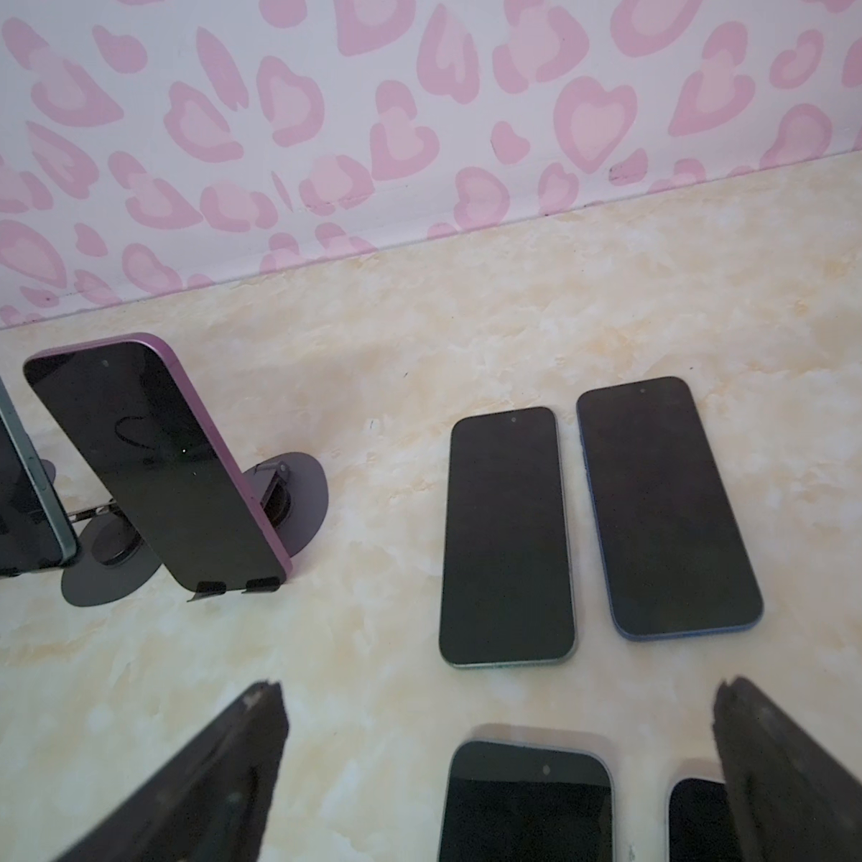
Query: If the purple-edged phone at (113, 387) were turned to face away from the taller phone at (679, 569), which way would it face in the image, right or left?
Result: left
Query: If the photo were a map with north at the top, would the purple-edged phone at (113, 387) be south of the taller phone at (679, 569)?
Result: no
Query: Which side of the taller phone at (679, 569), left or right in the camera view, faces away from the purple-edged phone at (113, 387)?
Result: right
